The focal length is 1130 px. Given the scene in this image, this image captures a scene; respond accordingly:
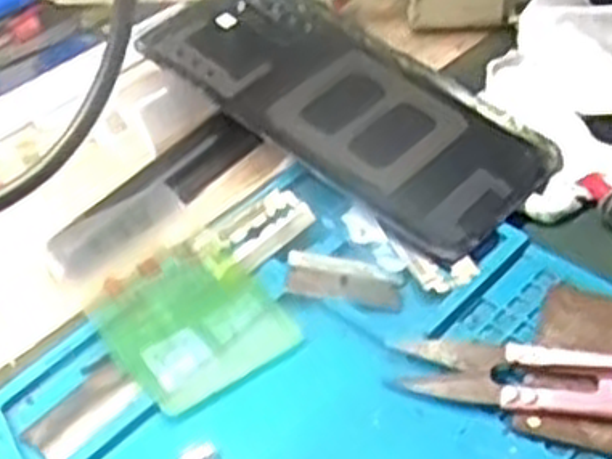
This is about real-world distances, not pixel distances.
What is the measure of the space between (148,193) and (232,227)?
34mm

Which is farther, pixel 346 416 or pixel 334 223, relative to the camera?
pixel 334 223

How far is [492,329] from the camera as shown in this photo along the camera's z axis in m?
0.368

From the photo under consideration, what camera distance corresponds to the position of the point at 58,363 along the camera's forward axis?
1.183 feet

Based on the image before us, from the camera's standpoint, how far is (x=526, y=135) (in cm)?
42.6

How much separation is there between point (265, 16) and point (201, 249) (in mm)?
121

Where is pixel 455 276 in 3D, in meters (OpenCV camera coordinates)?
(0.050, 0.016, 0.378)

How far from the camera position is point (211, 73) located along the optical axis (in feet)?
1.424

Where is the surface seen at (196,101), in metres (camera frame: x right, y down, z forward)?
(-0.041, -0.048, 0.428)

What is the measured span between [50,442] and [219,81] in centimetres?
15.8

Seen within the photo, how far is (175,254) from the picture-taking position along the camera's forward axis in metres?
0.386

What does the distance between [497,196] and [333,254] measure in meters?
0.064

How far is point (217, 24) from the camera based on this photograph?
45.6cm

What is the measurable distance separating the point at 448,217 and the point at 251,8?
5.22 inches

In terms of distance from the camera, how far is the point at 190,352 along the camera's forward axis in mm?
357

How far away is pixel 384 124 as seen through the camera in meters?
0.423

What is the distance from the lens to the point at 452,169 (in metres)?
0.410

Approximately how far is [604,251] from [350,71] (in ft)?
0.398

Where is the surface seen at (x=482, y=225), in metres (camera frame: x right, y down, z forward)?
(0.062, -0.001, 0.395)

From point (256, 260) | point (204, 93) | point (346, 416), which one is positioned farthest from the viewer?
point (204, 93)

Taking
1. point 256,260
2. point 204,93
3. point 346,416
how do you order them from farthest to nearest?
point 204,93 → point 256,260 → point 346,416

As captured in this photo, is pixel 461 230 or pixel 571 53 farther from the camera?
pixel 571 53
